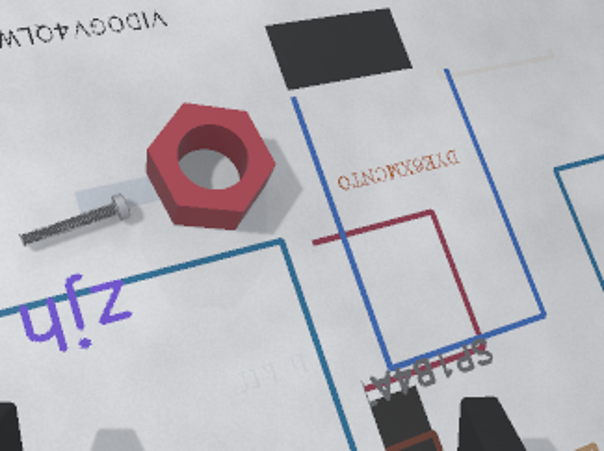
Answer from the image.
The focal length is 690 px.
left-right and up-down from the gripper axis to the bolt:
2 inches left and 2 inches up
the nut L/R of the jaws:
Left
vertical error from the tool axis to the point at (45, 84), wrist view:
3 inches up
horizontal and vertical TCP correction for the point at (461, 193):
3 inches right and 2 inches up
